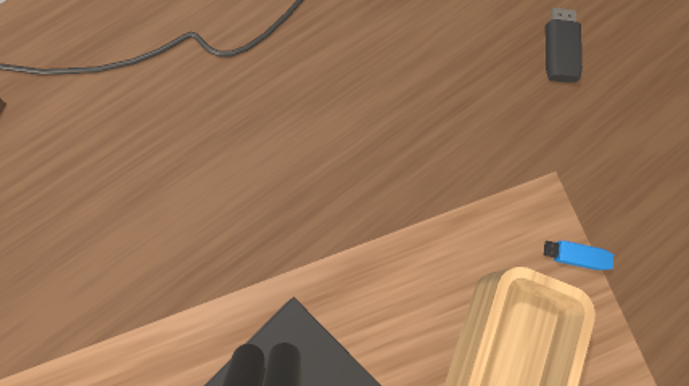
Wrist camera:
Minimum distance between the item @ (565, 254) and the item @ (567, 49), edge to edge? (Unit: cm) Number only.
9.4

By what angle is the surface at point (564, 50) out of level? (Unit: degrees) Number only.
1

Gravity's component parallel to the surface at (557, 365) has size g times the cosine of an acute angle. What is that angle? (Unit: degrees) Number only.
0

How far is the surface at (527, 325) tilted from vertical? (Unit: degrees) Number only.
90

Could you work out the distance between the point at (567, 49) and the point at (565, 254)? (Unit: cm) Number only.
11.8

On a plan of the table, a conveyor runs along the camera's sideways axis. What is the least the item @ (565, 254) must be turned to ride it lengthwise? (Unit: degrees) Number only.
10

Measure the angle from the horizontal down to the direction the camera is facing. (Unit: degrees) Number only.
74

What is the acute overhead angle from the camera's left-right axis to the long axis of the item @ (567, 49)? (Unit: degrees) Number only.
86

